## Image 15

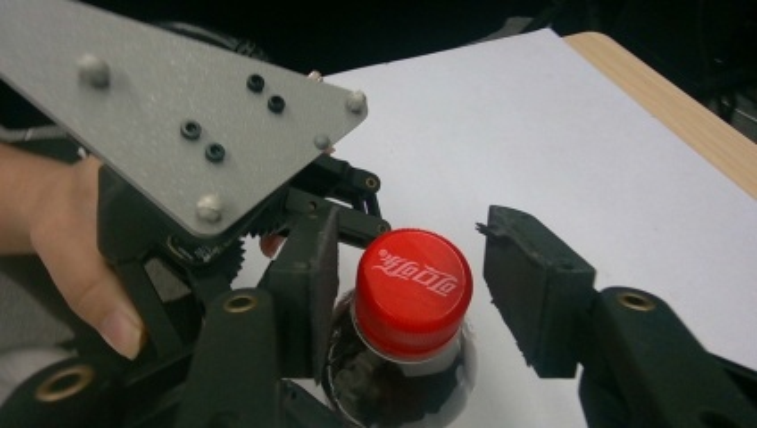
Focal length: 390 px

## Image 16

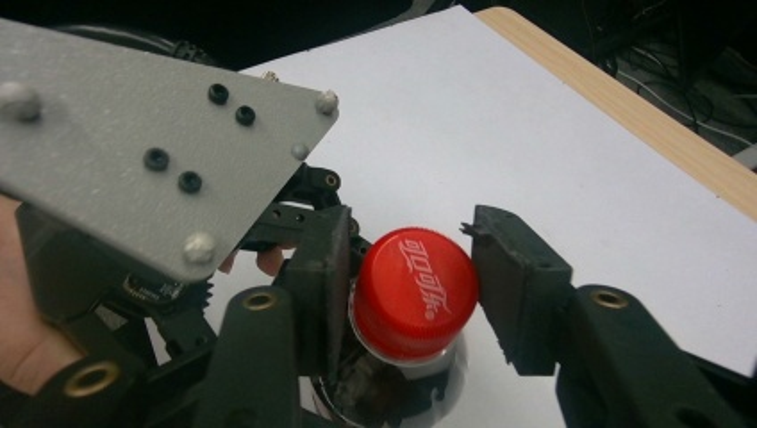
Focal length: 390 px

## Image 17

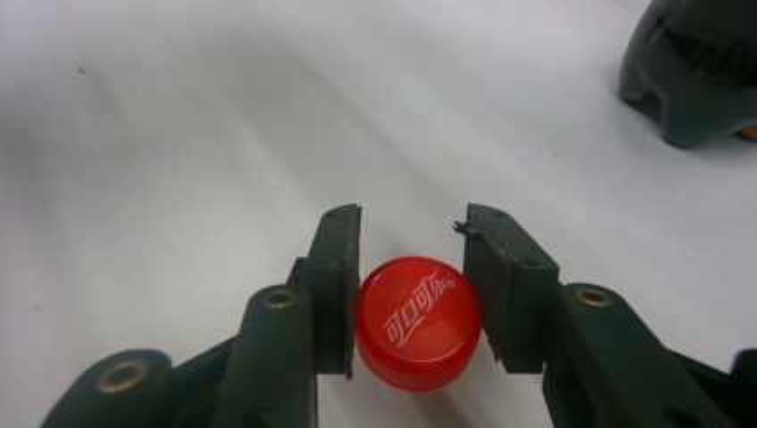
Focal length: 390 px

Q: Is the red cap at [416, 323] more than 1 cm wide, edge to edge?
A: yep
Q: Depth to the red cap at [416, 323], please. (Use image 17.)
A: I'd say 7.2 cm.
